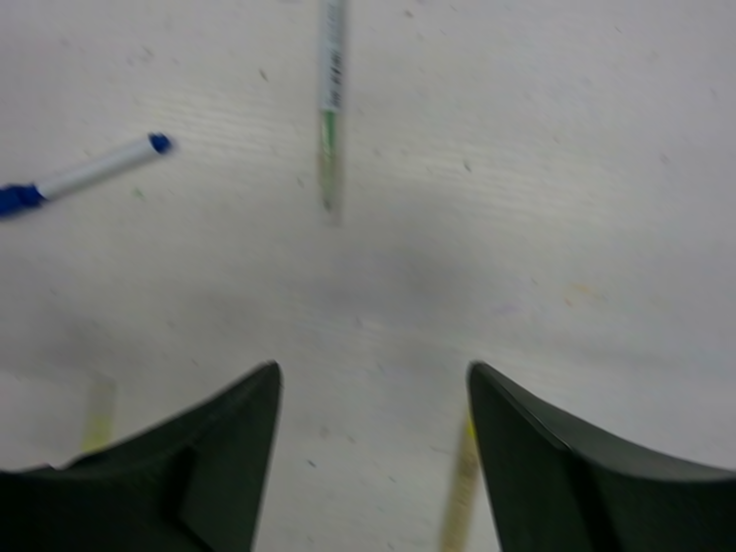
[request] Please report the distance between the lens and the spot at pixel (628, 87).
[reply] approximately 199 mm
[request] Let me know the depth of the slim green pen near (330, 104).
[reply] approximately 212 mm
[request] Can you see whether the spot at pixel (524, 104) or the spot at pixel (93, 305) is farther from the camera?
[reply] the spot at pixel (93, 305)
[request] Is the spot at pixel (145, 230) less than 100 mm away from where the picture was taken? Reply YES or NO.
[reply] NO
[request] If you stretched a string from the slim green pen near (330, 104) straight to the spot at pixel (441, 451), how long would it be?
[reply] approximately 185 mm
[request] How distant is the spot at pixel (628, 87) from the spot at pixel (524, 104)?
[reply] approximately 45 mm
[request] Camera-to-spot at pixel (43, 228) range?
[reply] approximately 237 mm
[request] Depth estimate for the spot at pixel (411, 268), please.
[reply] approximately 224 mm
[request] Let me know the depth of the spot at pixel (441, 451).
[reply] approximately 241 mm
